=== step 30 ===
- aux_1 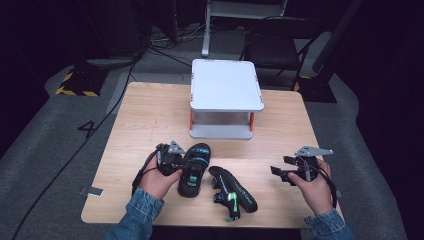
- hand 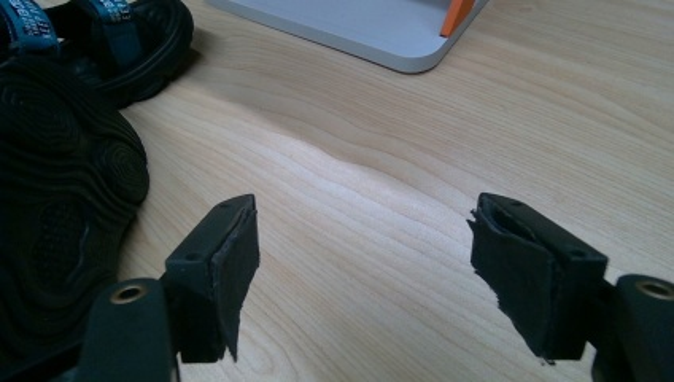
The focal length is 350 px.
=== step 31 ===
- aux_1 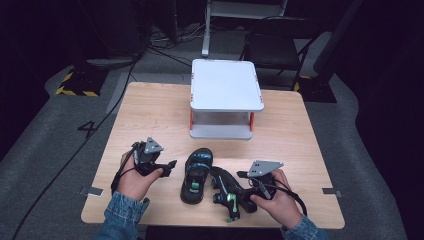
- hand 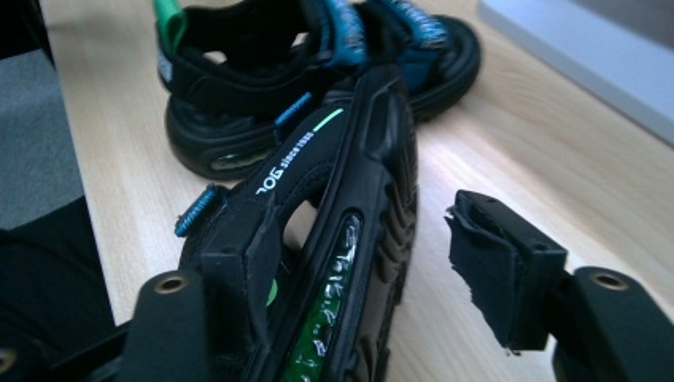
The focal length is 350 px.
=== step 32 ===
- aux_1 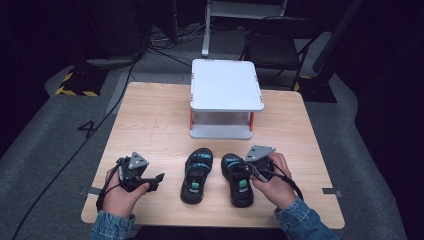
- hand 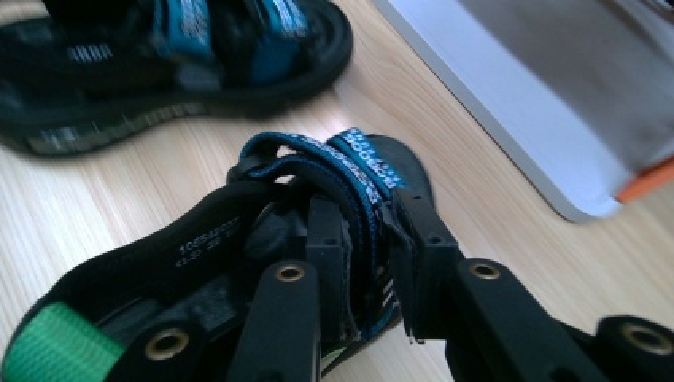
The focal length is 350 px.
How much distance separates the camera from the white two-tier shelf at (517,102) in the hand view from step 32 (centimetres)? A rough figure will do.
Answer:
Depth: 24 centimeters.
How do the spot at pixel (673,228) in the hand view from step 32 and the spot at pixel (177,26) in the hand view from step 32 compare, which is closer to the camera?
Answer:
Should be the spot at pixel (177,26) in the hand view from step 32.
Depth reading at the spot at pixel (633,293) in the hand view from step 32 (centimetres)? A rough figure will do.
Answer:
The depth is 21 centimeters.
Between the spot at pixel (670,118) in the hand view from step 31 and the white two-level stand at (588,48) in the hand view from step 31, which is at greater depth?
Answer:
I think the white two-level stand at (588,48) in the hand view from step 31.
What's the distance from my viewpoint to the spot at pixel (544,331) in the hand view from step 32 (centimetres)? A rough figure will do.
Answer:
Approximately 5 centimeters.
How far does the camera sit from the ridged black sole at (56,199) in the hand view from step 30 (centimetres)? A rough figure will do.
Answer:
Estimated at 15 centimeters.
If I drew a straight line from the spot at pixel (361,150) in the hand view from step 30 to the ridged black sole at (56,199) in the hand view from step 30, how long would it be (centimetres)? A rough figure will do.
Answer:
Somewhere around 16 centimeters.
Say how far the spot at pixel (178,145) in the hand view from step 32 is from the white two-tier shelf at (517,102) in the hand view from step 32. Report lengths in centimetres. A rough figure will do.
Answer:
It's about 22 centimeters.
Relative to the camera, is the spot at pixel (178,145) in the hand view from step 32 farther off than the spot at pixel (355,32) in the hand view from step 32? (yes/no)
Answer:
No.
